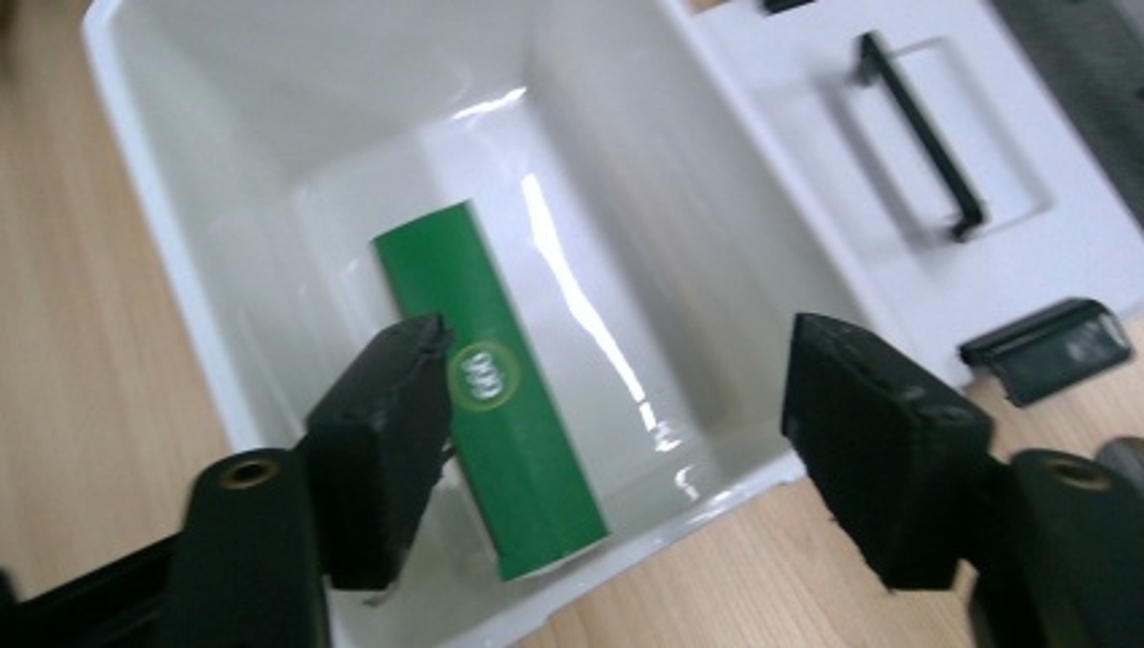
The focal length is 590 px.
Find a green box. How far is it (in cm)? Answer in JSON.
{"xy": [535, 498], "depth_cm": 14.8}
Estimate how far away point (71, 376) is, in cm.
28.5
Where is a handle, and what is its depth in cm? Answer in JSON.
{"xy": [875, 66], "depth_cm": 27.2}
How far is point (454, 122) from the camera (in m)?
0.315
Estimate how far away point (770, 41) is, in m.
0.304
